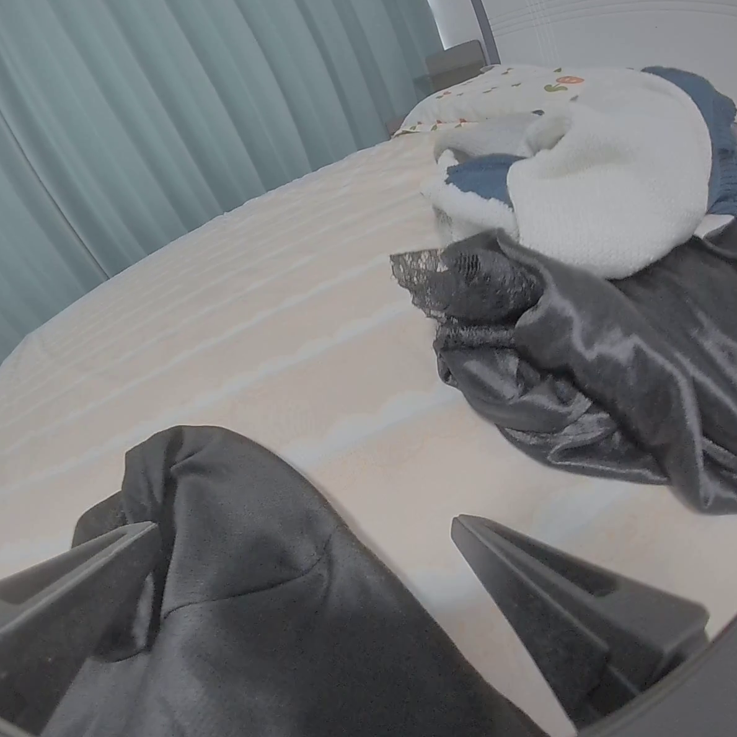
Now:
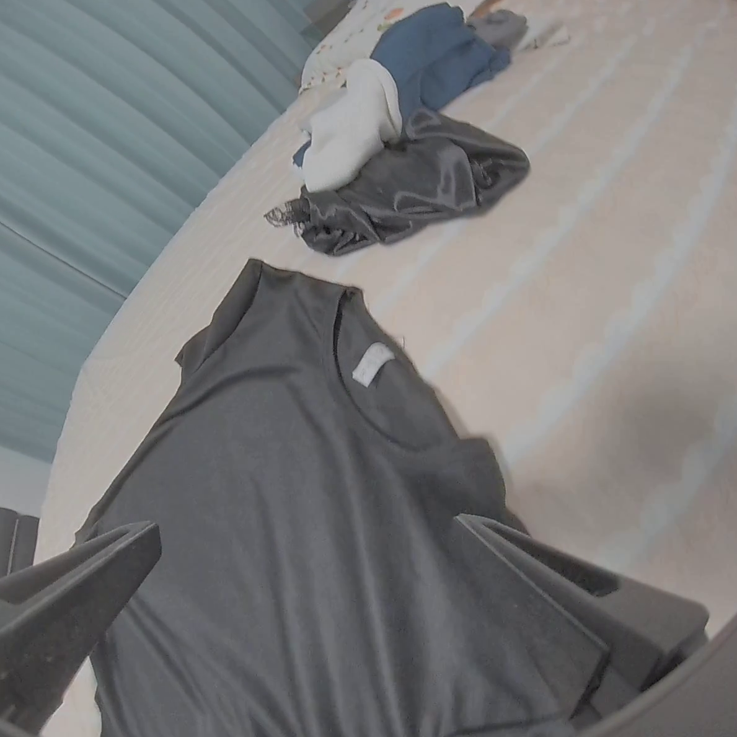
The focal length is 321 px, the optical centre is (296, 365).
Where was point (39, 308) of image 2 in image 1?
[15, 248]
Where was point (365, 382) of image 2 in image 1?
out of view
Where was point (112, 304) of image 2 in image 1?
[91, 279]
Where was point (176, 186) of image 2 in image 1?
[215, 181]
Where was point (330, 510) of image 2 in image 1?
out of view
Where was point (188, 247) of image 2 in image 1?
[194, 252]
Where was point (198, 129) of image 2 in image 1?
[265, 130]
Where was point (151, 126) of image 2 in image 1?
[217, 105]
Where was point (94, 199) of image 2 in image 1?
[122, 156]
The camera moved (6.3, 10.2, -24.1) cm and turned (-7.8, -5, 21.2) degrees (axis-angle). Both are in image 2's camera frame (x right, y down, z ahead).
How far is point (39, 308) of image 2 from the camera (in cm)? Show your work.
Match in image 1: (15, 248)
Lens distortion: too large to triangulate
Estimated depth ≈ 143.6 cm
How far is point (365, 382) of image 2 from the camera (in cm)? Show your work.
Match in image 1: out of view, so can't triangulate
Estimated depth ≈ 23.0 cm
